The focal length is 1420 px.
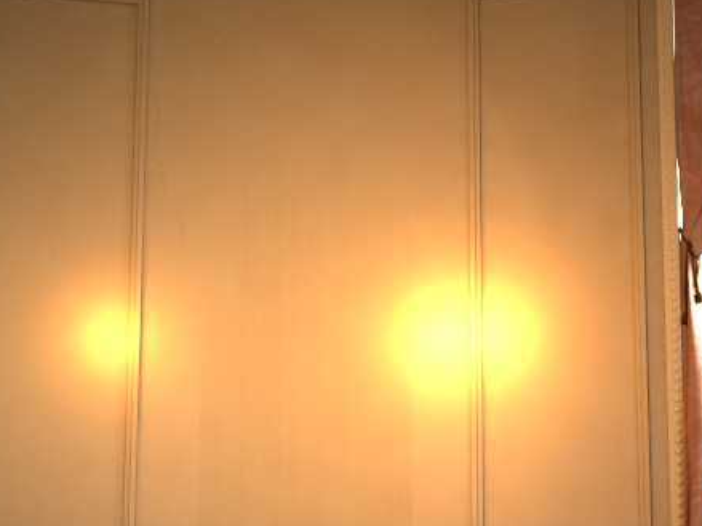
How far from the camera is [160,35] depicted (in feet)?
19.8

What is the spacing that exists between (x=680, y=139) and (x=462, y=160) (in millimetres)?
878

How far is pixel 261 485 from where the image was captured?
5.59 meters

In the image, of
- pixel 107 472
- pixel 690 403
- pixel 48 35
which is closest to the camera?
pixel 690 403

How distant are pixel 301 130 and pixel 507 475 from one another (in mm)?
1668

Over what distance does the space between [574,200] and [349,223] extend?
3.02ft

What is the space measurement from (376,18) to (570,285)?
4.66 feet

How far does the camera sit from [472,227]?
18.7 ft

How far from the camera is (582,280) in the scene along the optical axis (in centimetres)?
550

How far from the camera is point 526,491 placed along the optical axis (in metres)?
5.39

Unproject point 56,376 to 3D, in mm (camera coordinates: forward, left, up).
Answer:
(5626, 1159, -451)

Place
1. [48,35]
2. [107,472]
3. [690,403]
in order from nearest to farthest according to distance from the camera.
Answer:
[690,403], [107,472], [48,35]

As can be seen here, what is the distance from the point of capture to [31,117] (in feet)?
19.2

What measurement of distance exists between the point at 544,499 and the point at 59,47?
8.81ft

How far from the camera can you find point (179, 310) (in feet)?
18.9

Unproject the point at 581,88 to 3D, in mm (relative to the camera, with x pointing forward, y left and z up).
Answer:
(5691, -916, 687)

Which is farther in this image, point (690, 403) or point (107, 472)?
point (107, 472)

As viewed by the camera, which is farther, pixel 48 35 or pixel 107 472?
pixel 48 35

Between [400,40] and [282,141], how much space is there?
645 mm

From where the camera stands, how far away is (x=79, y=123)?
5888 millimetres

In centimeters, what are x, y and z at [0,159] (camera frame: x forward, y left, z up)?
(578, 139, 41)

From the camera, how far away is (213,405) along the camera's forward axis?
5668 mm

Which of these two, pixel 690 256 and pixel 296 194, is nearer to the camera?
pixel 690 256
